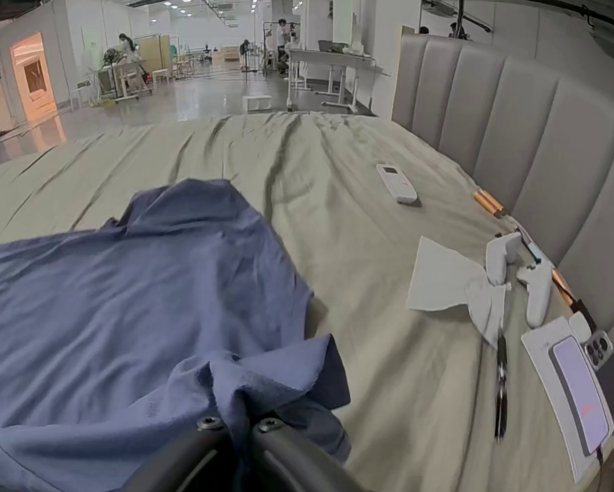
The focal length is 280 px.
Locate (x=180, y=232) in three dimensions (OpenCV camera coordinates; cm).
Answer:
(-16.7, -2.1, 34.9)

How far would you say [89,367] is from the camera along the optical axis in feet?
0.62

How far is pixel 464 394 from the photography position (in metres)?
0.23

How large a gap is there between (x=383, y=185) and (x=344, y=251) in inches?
9.15

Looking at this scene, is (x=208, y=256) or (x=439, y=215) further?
(x=439, y=215)

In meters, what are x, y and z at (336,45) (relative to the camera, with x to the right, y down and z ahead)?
(0.492, -2.454, 2.953)

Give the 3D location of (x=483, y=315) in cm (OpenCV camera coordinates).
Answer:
(22.2, 7.4, 30.2)

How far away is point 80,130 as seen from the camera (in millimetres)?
2912

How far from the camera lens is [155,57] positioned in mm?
4883

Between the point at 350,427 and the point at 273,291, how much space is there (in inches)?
6.12

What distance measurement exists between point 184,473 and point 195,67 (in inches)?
291.52

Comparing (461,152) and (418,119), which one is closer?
(461,152)

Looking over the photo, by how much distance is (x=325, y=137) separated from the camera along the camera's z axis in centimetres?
73.0

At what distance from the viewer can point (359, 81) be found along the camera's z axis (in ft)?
11.20

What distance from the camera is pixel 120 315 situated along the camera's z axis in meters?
0.24

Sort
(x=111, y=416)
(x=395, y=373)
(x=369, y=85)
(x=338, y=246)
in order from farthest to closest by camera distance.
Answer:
(x=369, y=85), (x=338, y=246), (x=395, y=373), (x=111, y=416)

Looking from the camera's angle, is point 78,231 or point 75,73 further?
point 75,73

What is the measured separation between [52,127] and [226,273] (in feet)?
18.77

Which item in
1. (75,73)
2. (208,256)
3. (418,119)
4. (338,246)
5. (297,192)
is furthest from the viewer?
(75,73)

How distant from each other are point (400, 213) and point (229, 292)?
0.32 m

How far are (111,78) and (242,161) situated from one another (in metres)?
6.38

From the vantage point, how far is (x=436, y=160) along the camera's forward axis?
692mm

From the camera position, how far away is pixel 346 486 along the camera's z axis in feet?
0.17
